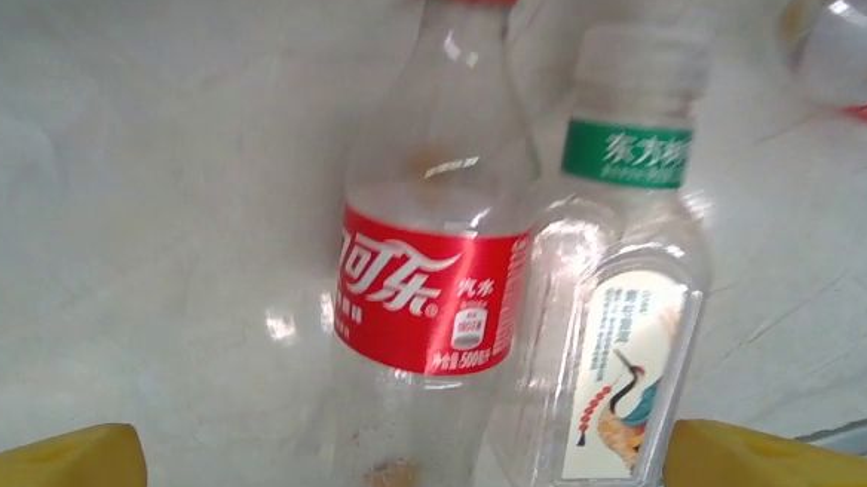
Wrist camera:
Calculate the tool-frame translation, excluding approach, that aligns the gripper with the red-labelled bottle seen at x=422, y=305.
right by 6mm; down by 21mm
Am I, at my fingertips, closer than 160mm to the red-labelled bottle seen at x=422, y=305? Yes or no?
yes
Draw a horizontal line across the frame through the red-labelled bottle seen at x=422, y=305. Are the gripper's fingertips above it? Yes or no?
no
